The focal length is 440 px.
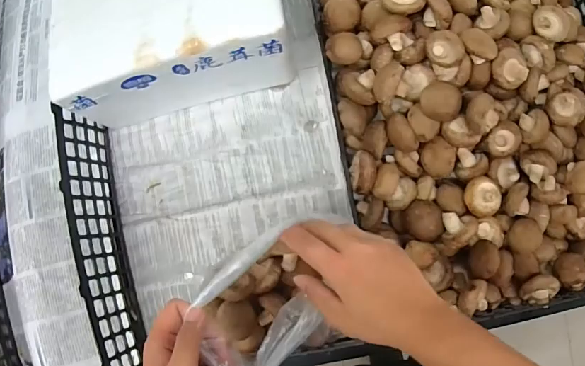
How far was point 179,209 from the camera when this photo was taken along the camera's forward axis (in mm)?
580

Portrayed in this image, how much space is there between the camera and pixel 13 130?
569mm

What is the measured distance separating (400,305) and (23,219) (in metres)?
0.519

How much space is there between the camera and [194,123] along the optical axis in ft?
1.947

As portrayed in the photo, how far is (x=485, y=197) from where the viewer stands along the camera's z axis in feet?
1.593

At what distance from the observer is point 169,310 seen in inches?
13.51

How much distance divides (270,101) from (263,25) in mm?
176

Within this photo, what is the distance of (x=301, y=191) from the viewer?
0.568 metres

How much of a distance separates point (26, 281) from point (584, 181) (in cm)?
74.0

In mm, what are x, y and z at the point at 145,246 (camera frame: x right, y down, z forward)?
(-204, 79, 575)

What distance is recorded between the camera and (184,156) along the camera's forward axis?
0.590 m

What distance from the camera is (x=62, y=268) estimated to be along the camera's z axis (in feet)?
1.756

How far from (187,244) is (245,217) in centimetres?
8.6

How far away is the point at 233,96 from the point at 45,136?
11.28 inches

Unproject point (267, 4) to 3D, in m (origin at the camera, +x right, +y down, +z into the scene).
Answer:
(-0.029, -0.183, 0.419)

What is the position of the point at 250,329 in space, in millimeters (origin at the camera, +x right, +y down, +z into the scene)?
(-49, 164, 475)

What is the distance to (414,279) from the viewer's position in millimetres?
333
